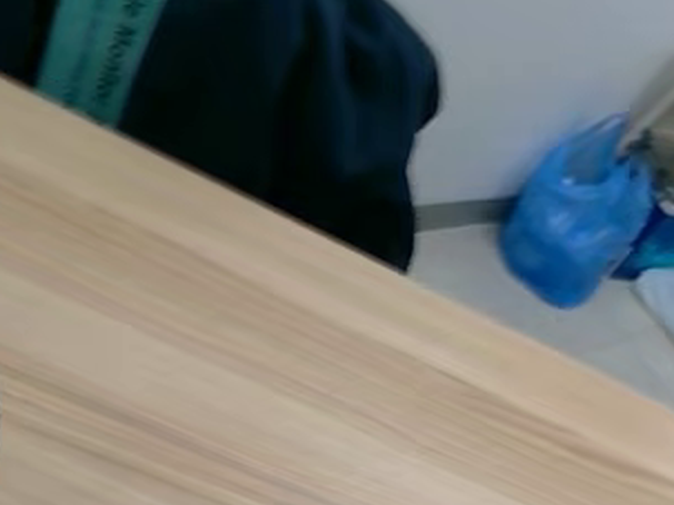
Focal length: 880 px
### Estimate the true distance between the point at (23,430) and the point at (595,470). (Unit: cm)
33.8 centimeters

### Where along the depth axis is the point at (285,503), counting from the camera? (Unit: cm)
43.2 centimeters

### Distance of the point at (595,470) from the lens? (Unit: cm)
53.5 centimeters

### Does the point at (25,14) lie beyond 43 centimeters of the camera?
Yep

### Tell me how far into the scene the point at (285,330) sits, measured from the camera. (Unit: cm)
51.8 centimeters

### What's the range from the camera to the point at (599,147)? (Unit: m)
1.960 meters

